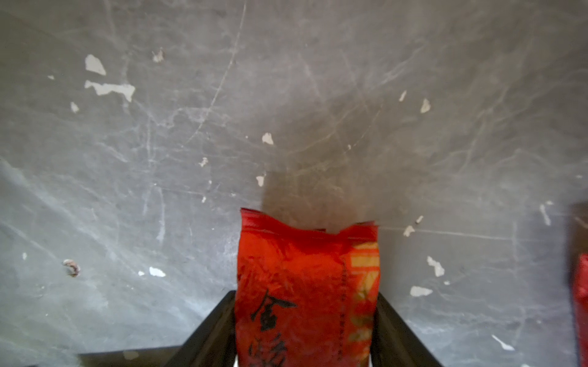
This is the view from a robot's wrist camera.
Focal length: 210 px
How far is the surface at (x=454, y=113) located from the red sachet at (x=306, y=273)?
It comes to 84 mm.
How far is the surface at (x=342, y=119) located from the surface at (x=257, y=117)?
It comes to 37 mm.
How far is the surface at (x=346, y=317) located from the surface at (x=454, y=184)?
It comes to 69 mm.
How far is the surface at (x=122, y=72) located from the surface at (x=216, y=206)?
It comes to 70 mm.
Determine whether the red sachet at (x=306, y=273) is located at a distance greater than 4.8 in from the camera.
Nope
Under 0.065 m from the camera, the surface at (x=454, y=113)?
Nope
